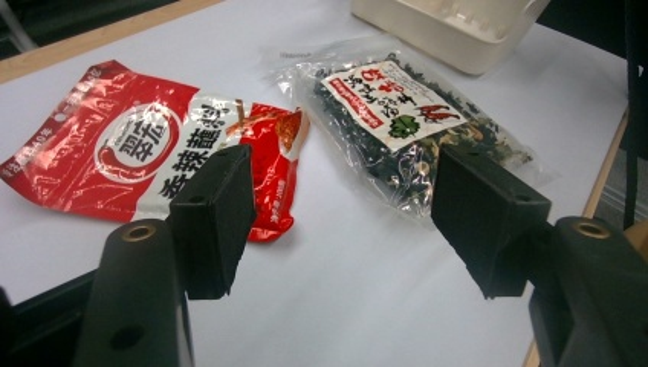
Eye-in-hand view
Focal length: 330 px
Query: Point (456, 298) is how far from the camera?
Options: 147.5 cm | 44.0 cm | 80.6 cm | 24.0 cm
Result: 24.0 cm
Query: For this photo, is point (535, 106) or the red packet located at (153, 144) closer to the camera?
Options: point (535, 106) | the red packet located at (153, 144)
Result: the red packet located at (153, 144)
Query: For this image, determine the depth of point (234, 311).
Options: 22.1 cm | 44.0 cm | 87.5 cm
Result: 22.1 cm
